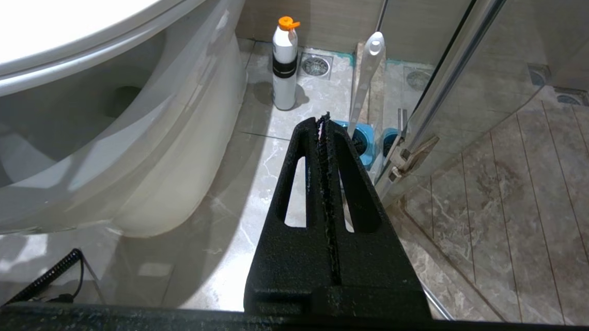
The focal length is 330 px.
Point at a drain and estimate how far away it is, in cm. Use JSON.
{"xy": [315, 65], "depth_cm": 104.1}
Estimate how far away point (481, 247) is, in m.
0.717
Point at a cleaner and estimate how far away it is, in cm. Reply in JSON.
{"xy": [285, 37], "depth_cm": 73.7}
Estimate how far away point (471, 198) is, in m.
0.784
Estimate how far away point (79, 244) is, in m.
0.741
